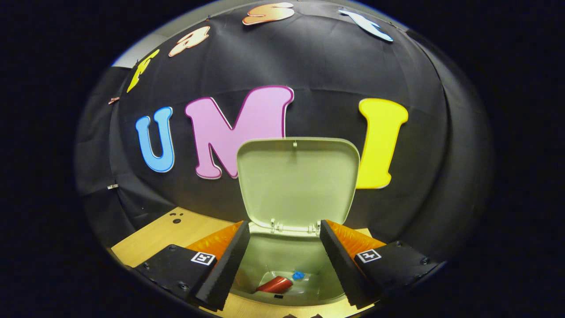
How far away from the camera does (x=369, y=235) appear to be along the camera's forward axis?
18.37 inches

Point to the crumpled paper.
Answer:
(299, 275)

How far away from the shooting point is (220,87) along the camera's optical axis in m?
0.329

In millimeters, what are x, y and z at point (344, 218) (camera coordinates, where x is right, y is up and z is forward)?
(110, -110, 220)

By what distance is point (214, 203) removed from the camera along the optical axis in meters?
0.544

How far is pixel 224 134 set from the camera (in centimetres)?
38.2

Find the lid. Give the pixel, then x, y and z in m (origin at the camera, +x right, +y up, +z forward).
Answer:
[298,181], at (0.024, -0.030, 0.214)

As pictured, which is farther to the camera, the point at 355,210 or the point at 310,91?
the point at 355,210

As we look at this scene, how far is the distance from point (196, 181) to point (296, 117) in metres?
0.455

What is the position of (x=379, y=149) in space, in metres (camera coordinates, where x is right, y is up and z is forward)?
(0.277, 0.046, 0.336)

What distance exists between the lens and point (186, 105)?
35.7cm

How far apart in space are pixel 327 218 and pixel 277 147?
163mm

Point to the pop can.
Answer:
(275, 284)

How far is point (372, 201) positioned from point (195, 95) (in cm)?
71.5

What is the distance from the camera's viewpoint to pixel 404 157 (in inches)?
12.93

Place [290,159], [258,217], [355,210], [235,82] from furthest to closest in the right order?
[355,210]
[235,82]
[258,217]
[290,159]

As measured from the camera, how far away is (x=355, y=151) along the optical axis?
17.8 centimetres

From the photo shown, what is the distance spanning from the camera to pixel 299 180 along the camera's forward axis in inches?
8.41

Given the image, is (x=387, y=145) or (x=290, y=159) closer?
(x=290, y=159)

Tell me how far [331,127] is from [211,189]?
480 millimetres
